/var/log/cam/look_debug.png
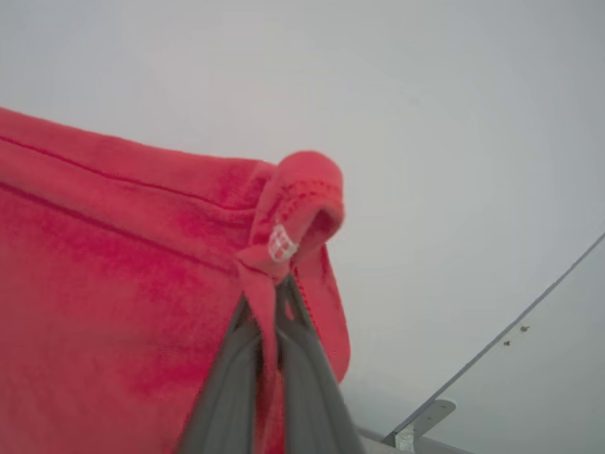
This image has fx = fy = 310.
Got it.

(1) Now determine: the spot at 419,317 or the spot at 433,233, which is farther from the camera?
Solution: the spot at 419,317
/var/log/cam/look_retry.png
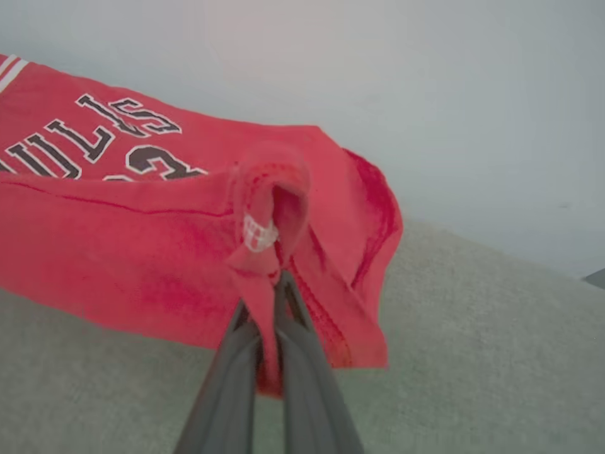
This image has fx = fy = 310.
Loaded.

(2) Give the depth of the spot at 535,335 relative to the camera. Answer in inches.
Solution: 9.2 inches
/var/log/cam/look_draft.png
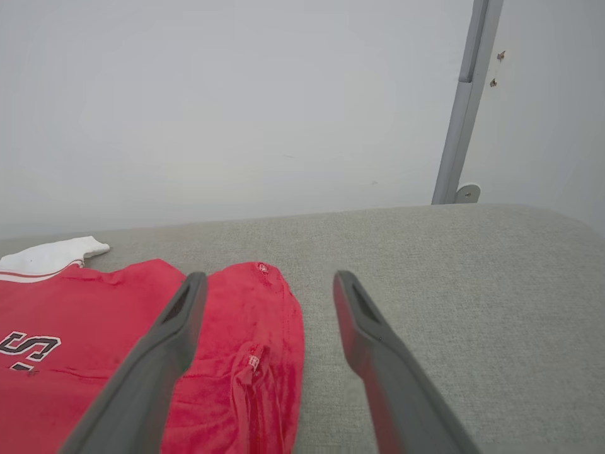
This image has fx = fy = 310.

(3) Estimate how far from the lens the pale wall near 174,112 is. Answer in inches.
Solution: 18.6 inches
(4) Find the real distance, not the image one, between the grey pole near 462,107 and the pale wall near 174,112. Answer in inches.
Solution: 18.3 inches
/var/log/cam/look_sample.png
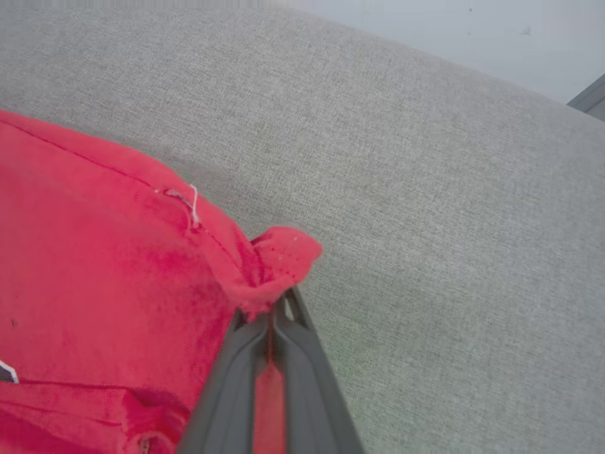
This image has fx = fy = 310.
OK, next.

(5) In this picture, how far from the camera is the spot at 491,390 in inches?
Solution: 7.2 inches
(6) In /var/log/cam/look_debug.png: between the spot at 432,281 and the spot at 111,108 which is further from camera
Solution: the spot at 432,281
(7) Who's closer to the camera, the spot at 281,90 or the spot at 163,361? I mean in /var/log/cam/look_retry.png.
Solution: the spot at 163,361
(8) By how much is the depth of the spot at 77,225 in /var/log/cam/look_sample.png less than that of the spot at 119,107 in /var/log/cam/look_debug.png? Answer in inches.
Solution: 7.2 inches
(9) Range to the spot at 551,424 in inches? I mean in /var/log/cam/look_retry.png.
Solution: 7.9 inches
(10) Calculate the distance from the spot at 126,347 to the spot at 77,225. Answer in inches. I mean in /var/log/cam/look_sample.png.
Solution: 2.8 inches
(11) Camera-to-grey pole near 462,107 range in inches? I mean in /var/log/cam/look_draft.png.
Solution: 21.4 inches
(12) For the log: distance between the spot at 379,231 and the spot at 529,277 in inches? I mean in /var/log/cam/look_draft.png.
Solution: 5.6 inches
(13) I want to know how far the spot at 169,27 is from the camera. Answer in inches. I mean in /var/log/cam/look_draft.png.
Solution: 15.8 inches
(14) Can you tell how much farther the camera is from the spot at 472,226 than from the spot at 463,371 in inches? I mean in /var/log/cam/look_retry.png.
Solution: 8.7 inches
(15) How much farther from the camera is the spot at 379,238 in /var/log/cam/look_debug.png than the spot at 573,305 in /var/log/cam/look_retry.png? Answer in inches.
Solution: 5.4 inches
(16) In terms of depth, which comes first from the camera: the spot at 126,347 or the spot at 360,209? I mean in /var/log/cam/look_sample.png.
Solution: the spot at 126,347
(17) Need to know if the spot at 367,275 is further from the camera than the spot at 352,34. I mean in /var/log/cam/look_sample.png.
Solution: no
